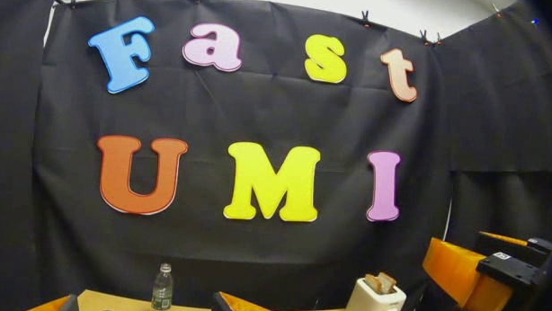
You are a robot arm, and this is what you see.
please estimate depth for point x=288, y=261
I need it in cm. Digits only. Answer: 95.8
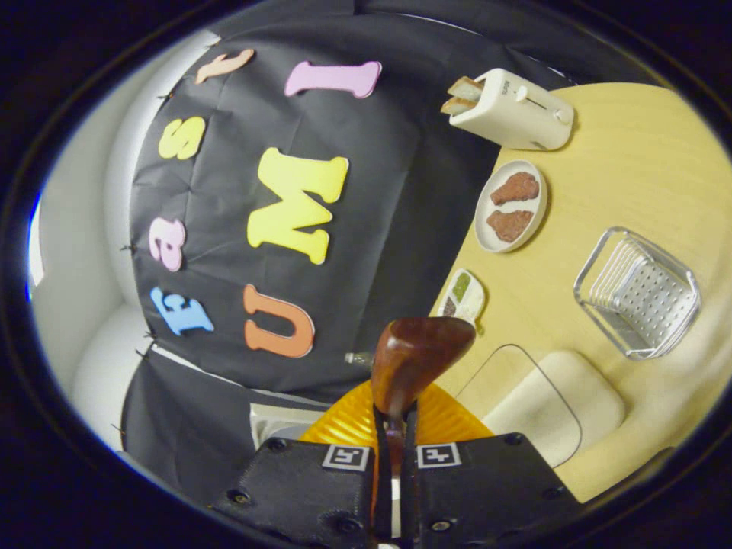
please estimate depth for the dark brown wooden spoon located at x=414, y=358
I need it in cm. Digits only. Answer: 7.5
